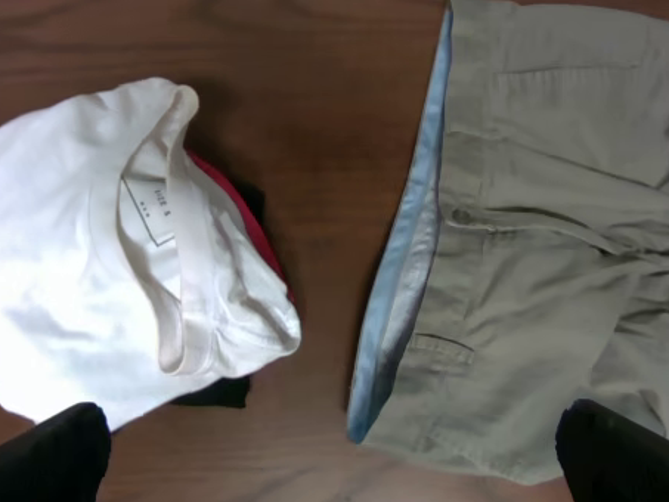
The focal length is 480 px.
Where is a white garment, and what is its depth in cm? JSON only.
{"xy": [104, 316], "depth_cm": 28.4}
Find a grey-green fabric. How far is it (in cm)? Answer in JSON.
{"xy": [616, 288], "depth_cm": 41.8}
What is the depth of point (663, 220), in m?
0.429
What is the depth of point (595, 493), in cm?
8.5
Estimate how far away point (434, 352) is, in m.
0.408
